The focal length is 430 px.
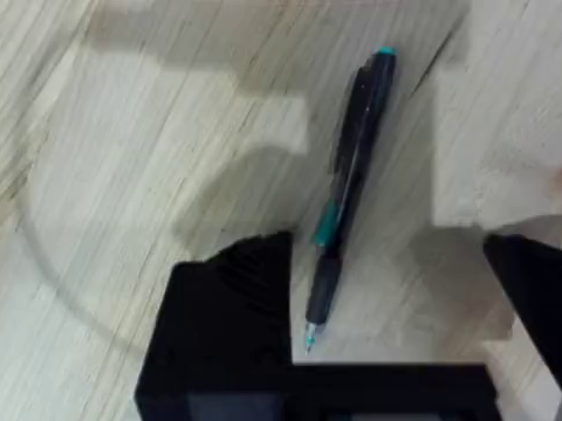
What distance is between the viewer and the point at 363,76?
17.8 cm

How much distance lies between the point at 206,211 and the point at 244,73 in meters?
0.064

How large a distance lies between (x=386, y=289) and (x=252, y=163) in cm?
9.1

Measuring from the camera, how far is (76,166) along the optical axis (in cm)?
19.5

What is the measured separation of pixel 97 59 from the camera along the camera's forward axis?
0.184 m

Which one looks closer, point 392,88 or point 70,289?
point 392,88

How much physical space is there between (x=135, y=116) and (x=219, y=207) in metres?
0.054

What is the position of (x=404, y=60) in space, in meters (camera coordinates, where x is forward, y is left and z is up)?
(0.184, -0.054, 0.065)

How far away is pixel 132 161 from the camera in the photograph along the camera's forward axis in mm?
195

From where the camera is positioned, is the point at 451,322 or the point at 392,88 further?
the point at 451,322

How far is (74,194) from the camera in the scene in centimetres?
19.9

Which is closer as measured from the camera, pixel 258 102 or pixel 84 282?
pixel 258 102

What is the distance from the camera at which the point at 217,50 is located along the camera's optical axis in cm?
18.3

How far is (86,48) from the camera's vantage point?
183mm

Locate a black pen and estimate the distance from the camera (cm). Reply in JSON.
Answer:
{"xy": [349, 192], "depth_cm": 19.2}

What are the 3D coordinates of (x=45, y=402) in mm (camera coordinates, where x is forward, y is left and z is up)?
(225, 123, -101)

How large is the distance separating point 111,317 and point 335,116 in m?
0.146

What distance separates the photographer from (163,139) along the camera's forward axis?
0.192m
